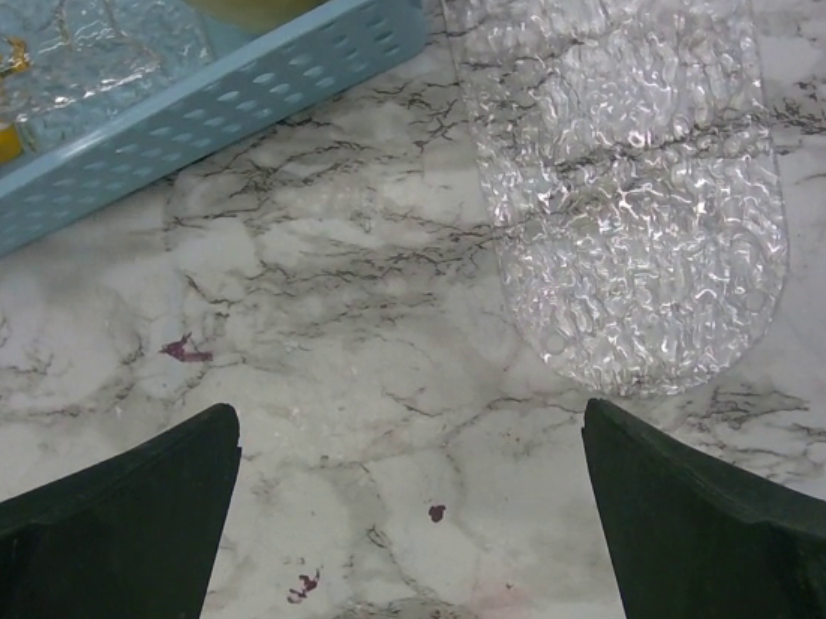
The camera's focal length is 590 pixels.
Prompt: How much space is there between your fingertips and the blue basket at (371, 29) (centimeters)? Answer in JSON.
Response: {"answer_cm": 14.1}

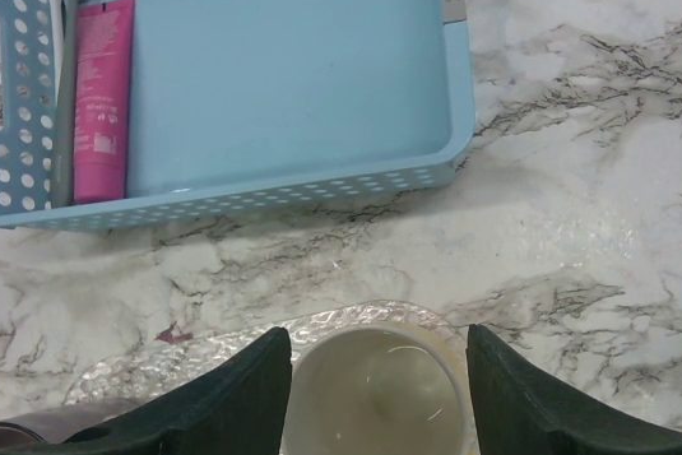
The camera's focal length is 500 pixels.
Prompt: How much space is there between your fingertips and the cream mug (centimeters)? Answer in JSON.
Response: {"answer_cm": 15.1}

